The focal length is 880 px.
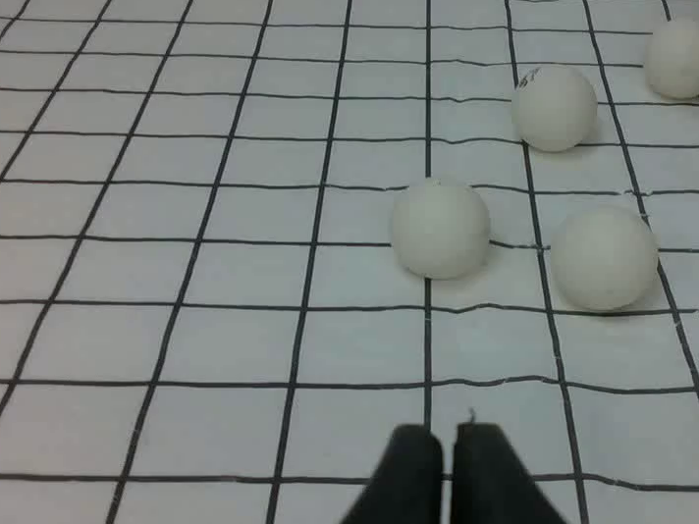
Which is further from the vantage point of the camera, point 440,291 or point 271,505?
point 440,291

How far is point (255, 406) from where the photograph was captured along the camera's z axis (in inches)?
12.02

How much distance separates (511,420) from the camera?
296 millimetres

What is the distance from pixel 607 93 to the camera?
458 mm

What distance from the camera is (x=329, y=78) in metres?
0.48

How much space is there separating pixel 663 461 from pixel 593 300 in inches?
2.59

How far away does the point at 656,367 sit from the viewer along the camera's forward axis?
310mm

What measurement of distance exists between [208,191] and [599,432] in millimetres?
205

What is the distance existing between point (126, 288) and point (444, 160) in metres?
0.16

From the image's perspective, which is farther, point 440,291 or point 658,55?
point 658,55

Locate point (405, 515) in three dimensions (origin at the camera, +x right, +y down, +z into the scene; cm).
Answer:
(0.6, 2.6, 8.9)

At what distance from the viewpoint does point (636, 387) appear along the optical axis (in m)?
0.30

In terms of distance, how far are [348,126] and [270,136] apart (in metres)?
0.04

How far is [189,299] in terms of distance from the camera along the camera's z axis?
0.35 meters

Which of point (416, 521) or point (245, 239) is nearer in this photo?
point (416, 521)

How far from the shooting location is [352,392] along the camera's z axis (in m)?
0.31

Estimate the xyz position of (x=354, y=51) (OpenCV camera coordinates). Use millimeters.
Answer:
(3, -119, 501)

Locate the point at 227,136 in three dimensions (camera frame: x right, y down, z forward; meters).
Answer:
(-0.059, -0.061, 0.440)

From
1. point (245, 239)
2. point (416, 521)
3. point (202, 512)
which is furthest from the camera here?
point (245, 239)

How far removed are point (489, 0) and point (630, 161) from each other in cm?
18.4

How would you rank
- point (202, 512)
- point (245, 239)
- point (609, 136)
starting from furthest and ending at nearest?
point (609, 136)
point (245, 239)
point (202, 512)

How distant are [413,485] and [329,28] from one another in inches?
17.98

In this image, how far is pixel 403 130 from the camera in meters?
0.44
